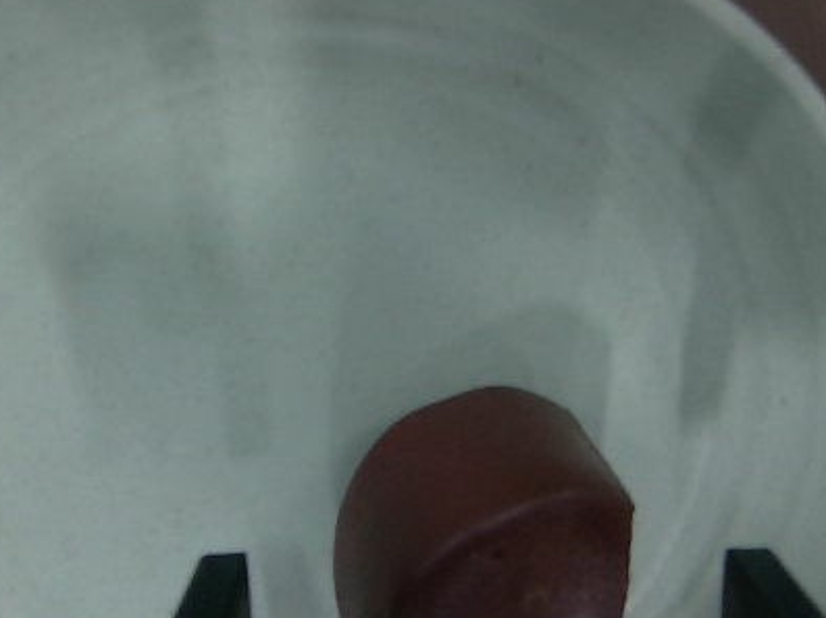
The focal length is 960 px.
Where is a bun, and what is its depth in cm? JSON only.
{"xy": [485, 564], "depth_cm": 13.8}
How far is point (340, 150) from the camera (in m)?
0.149
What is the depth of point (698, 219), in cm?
15.9
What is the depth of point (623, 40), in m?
0.138
